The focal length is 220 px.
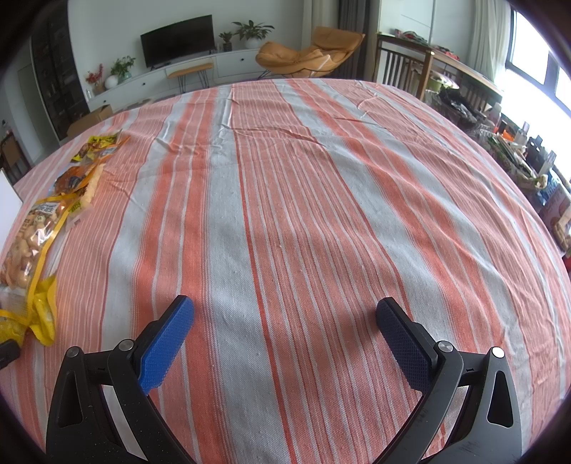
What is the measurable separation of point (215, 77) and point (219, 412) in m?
2.675

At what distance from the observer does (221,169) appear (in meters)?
0.177

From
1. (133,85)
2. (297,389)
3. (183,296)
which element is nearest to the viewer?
(297,389)

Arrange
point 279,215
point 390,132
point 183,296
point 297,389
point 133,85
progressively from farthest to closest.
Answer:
1. point 133,85
2. point 390,132
3. point 279,215
4. point 183,296
5. point 297,389

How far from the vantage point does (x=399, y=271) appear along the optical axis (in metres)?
0.118

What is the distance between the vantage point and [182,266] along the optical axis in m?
0.122

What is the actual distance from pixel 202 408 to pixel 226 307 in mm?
56

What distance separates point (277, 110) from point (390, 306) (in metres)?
0.261

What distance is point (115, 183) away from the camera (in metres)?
0.175

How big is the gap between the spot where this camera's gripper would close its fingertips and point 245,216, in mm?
58

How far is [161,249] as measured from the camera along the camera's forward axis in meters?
0.129

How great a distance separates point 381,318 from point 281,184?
0.380ft

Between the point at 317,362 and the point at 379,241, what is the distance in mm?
83

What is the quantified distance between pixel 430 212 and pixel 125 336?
0.230 metres

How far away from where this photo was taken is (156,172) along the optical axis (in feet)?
0.590

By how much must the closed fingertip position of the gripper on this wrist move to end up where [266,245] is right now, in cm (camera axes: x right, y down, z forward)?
(-1.1, -3.0, 0.2)

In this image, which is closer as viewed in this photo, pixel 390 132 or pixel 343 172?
pixel 343 172

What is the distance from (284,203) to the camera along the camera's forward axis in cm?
15.1

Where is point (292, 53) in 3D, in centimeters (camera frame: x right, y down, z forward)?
(8.0, -155.2, 139.7)

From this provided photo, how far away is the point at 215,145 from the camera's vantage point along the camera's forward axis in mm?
203

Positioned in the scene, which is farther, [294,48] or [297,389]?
[294,48]

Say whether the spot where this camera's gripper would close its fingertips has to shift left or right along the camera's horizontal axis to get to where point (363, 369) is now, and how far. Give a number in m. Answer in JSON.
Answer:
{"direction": "right", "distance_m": 0.038}

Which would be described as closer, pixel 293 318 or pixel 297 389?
pixel 297 389

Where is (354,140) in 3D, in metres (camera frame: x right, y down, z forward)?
(0.075, -0.099, 0.207)

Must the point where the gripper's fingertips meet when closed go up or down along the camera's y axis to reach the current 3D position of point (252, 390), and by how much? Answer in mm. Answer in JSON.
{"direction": "down", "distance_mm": 35}

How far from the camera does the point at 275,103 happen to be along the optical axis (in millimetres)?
271

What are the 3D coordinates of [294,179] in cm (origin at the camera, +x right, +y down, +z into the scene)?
(0.9, -4.3, 16.6)
